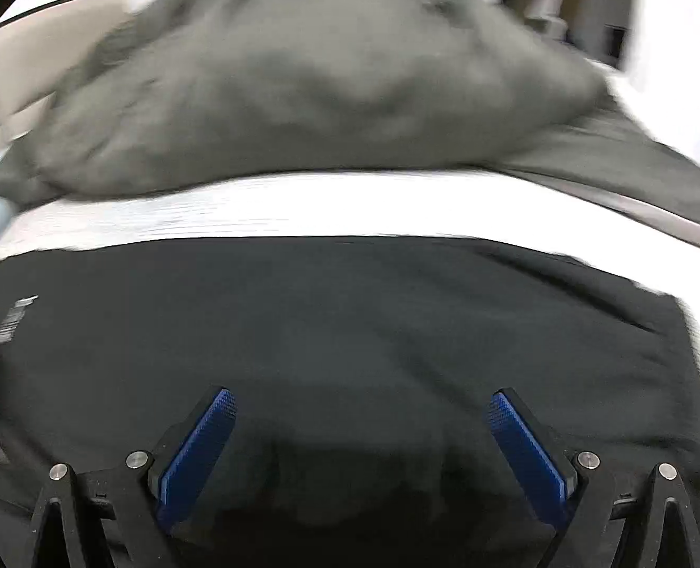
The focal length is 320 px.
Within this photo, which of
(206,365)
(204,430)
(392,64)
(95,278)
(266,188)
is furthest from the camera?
(266,188)

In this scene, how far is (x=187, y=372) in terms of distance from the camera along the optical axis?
157 mm

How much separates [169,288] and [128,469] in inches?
6.42

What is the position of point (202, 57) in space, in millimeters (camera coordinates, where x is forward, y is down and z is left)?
(296, -281, 183)

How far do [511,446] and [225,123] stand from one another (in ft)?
1.31

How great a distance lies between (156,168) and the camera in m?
0.36

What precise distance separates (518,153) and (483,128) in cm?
7.0

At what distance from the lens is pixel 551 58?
296mm

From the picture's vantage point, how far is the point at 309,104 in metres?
0.31

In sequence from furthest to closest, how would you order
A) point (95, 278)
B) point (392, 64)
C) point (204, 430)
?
point (392, 64), point (95, 278), point (204, 430)

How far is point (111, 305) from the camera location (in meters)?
0.19

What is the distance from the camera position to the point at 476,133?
0.34 m

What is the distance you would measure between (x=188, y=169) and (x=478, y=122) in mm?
366

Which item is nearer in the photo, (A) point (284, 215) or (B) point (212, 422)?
(B) point (212, 422)

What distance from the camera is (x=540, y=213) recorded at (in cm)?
29.6

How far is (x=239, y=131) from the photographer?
1.105 ft

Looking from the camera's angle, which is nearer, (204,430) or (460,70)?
(204,430)

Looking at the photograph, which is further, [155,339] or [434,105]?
[434,105]

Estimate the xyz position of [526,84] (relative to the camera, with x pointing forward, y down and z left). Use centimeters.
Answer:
(30.0, -25.1, -21.5)

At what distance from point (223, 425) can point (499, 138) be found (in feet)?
1.33

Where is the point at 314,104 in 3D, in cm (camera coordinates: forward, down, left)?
(31.2, -19.6, 4.0)

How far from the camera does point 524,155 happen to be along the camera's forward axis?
1.176 ft

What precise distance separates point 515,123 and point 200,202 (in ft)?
1.28
